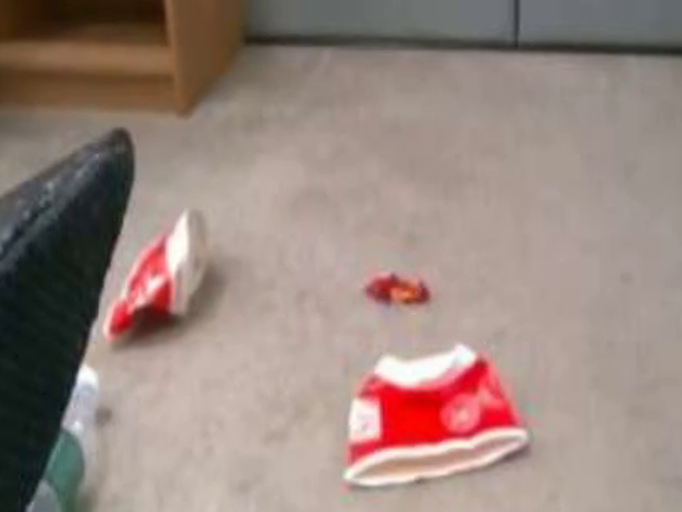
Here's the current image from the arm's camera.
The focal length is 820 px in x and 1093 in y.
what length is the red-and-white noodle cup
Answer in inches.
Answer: 6.1 inches
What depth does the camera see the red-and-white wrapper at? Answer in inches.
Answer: 35.6 inches
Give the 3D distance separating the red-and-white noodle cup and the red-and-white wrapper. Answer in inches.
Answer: 13.6 inches
